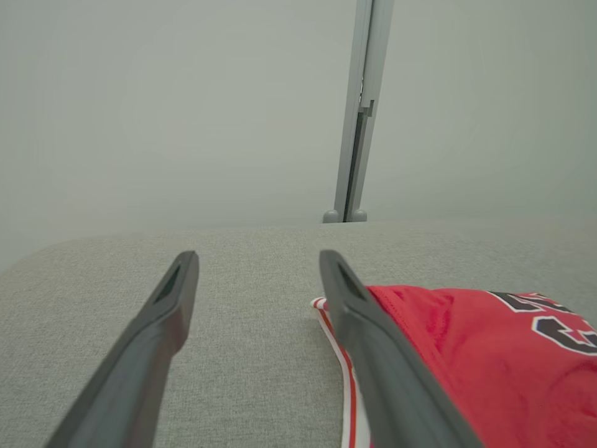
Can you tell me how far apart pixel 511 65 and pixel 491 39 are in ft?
0.262

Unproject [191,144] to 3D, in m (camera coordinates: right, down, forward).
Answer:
(-0.248, -0.186, 0.694)

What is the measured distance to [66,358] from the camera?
225 millimetres

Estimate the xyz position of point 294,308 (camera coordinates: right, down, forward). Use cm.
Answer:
(-0.3, 8.0, 28.7)

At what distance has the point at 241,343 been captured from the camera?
0.248m

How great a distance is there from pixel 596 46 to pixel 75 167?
4.036 ft

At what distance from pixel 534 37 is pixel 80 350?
98.0cm

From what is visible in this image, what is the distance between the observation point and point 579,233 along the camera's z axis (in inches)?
19.23

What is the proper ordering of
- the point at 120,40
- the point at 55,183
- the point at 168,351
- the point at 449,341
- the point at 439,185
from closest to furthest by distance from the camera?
1. the point at 168,351
2. the point at 449,341
3. the point at 120,40
4. the point at 55,183
5. the point at 439,185

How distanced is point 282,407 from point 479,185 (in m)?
0.837

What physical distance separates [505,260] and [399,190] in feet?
1.498

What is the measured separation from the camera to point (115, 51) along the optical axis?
588mm

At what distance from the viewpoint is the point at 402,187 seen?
821mm

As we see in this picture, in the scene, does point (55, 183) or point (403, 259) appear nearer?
point (403, 259)

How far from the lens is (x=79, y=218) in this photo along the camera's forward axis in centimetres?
72.8

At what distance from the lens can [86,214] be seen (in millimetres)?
726

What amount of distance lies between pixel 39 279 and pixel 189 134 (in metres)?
0.453

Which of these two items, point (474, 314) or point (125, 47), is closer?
point (474, 314)

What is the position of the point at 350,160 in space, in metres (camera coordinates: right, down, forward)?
(0.129, -0.156, 0.780)

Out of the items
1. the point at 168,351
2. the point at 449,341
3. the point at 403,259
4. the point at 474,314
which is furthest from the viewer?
the point at 403,259

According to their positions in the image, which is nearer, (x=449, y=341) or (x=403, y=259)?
(x=449, y=341)

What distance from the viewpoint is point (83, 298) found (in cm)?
29.2

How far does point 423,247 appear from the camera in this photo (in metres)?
0.409
